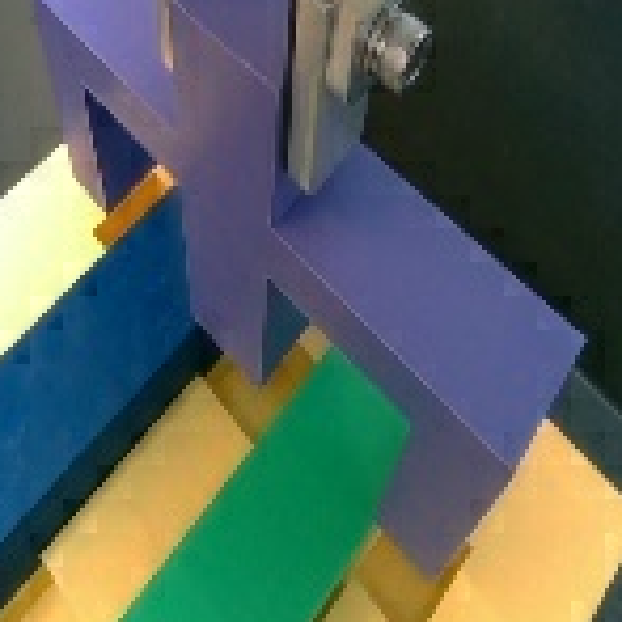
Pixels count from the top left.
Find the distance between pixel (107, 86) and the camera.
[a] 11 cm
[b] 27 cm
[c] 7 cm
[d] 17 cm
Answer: [d] 17 cm
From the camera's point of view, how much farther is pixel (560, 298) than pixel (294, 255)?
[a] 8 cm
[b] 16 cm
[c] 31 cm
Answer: [b] 16 cm
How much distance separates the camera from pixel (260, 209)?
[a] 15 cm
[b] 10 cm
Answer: [a] 15 cm
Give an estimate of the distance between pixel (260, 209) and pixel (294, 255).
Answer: 1 cm
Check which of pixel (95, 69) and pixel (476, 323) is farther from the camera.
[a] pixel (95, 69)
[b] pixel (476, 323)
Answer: [a] pixel (95, 69)
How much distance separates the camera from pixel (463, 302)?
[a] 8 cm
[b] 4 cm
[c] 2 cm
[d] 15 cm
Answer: [d] 15 cm
